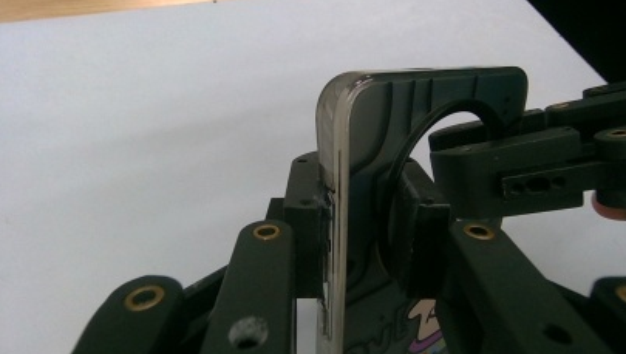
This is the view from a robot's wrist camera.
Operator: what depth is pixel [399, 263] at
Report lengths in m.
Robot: 0.086
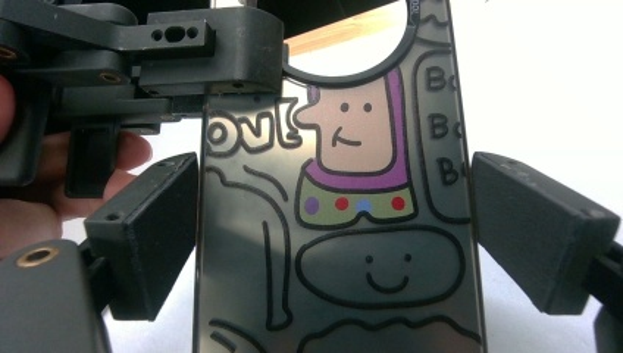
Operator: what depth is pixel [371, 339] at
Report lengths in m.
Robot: 0.084
